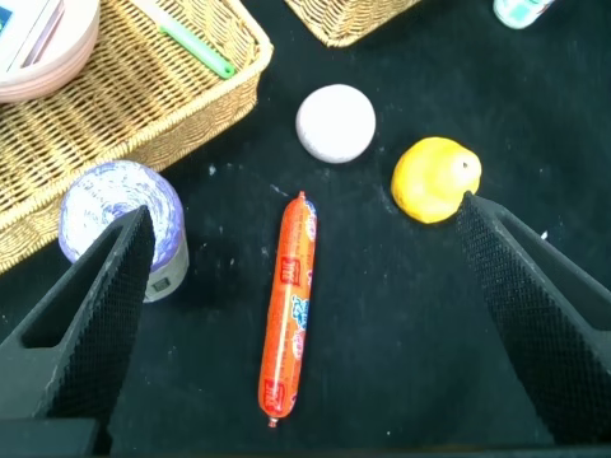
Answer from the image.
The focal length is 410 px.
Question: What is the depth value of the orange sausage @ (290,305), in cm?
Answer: Estimated at 30.2 centimeters.

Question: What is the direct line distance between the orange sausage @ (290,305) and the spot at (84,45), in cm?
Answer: Estimated: 24.0 centimeters.

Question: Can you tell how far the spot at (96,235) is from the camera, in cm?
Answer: It's roughly 19.3 centimeters from the lens.

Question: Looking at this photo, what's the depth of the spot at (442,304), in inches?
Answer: It's roughly 14.5 inches from the lens.

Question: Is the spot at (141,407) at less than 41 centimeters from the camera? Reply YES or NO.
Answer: YES

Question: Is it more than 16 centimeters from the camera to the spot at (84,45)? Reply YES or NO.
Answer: YES

